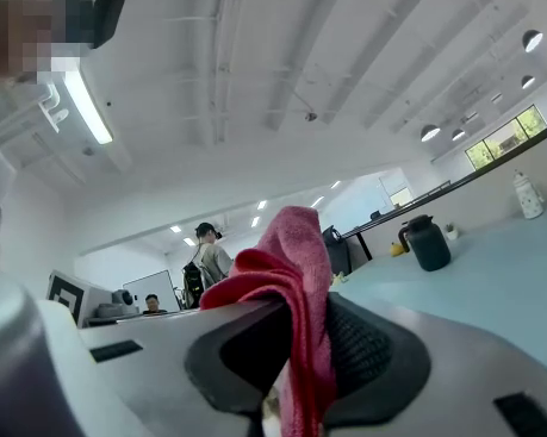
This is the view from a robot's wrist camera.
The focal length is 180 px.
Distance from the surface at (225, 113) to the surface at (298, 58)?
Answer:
Somewhere around 137.8 cm.
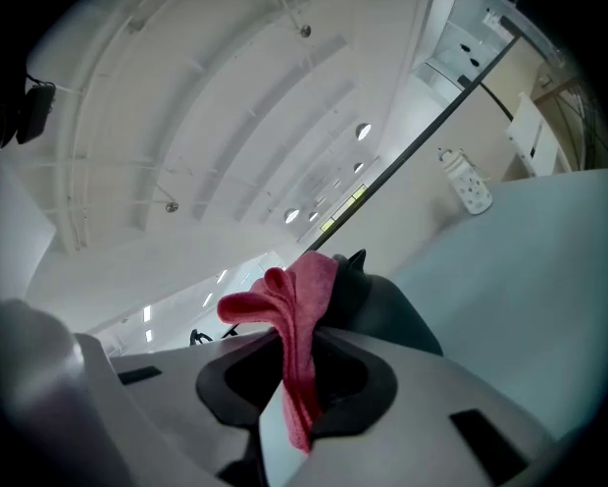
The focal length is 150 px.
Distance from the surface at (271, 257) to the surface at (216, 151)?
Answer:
Somewhere around 396.5 cm.
